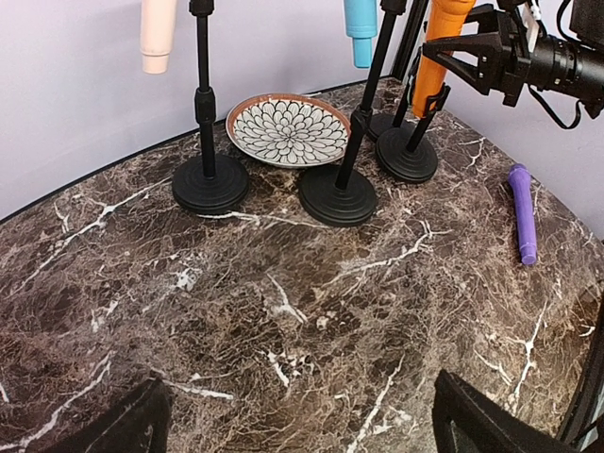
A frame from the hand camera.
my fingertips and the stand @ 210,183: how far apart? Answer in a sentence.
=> The gap is 14.4 inches.
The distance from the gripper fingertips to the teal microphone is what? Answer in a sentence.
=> It measures 12.4 inches.
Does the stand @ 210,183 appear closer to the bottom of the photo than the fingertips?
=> No.
